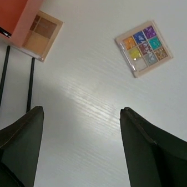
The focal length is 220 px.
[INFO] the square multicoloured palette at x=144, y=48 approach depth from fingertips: 18.3 cm
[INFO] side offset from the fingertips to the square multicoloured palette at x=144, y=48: Right: 9.8 cm
